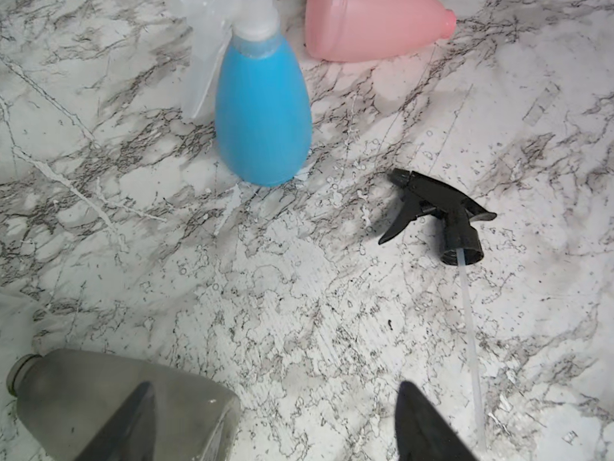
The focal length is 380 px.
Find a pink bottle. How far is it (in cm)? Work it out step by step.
Position in the image: (367, 10)
Edge pixels: (306, 6), (456, 21)
Apparent size = sqrt((456 - 306)^2 + (21 - 6)^2) = 151 px
Actual size: about 14.8 cm
Depth = focal length * actual size / apparent size = 380 * 14.8 / 151 = 37.2 cm
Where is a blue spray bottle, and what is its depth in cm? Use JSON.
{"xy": [262, 116], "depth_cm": 26.1}
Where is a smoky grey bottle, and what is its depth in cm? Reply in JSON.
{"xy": [64, 397], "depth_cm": 22.5}
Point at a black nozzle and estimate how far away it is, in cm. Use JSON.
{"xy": [439, 213], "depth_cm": 32.2}
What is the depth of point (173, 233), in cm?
32.4
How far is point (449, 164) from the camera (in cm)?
35.0
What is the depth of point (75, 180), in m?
0.34
